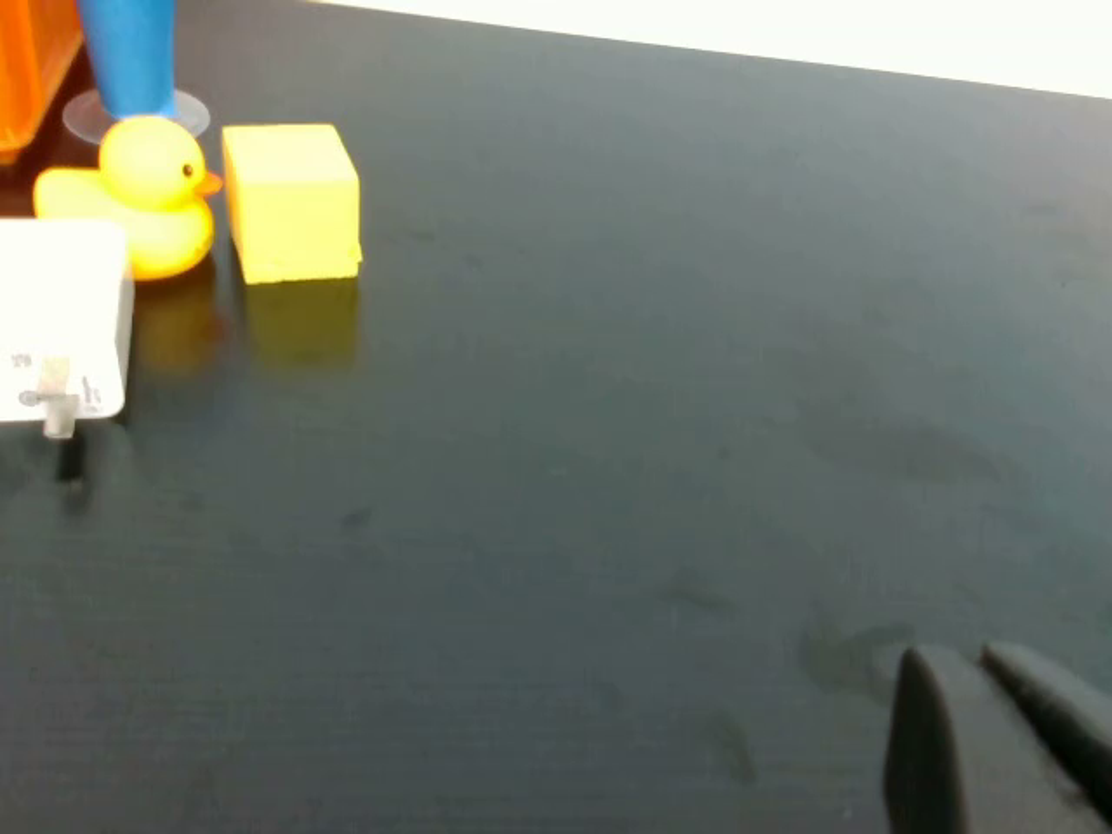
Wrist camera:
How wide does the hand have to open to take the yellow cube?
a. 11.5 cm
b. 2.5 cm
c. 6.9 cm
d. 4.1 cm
d. 4.1 cm
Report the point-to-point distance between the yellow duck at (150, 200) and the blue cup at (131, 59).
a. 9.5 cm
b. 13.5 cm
a. 9.5 cm
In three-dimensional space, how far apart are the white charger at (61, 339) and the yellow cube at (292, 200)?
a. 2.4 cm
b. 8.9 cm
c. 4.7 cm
b. 8.9 cm
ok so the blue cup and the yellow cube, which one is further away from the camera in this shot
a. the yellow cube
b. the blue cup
b. the blue cup
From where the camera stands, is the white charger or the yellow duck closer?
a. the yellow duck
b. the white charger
b. the white charger
